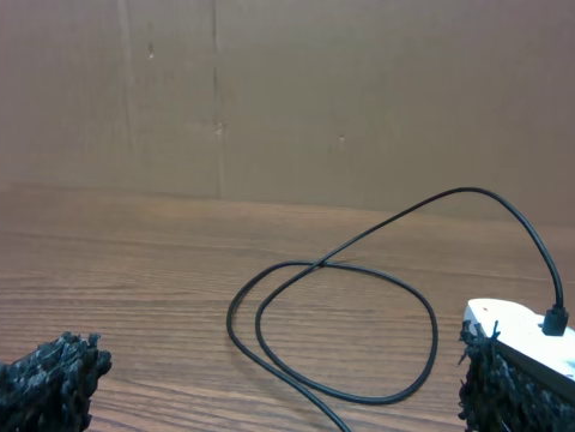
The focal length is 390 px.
In this picture, how far from the camera is the brown cardboard wall located at column 289, row 83? -> The estimated depth of the brown cardboard wall located at column 289, row 83 from the camera is 566 millimeters.
If I'm looking through this camera, how far away is the point at column 473, row 195? -> The image puts the point at column 473, row 195 at a depth of 596 millimeters.
From the viewpoint of this shot, is the point at column 158, row 114 under 400 millimeters away? -> no
I want to know how far the point at column 10, row 148 is from the camera. -> The point at column 10, row 148 lies at roughly 669 millimeters from the camera.
